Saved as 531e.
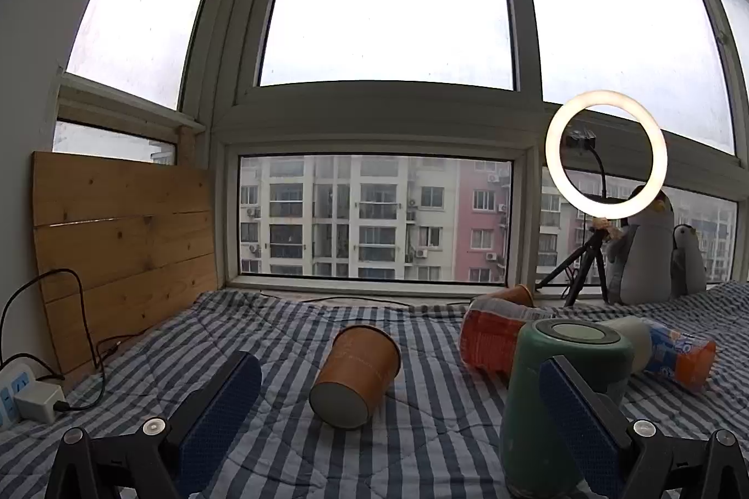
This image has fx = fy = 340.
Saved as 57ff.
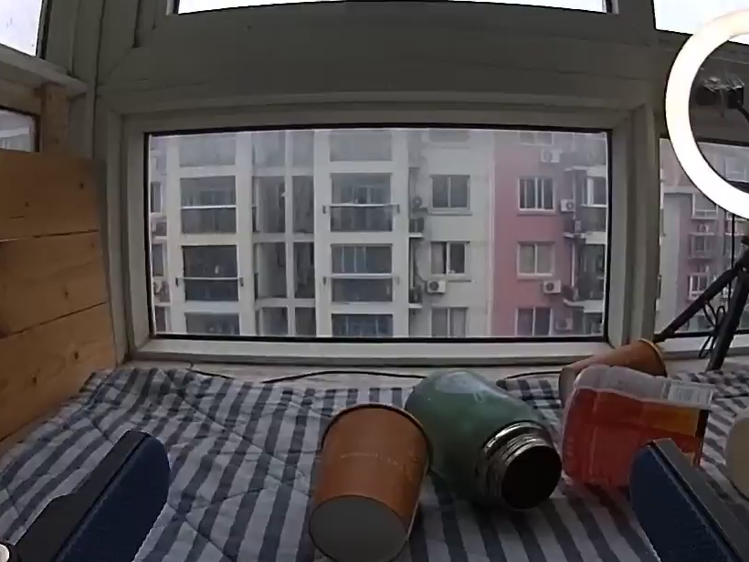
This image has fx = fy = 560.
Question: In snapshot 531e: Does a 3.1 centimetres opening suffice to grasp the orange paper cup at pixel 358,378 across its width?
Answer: no

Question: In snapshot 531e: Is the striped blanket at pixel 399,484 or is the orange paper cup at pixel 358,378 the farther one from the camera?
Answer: I think the orange paper cup.

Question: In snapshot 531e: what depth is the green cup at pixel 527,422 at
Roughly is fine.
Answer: I'd estimate 17 centimetres.

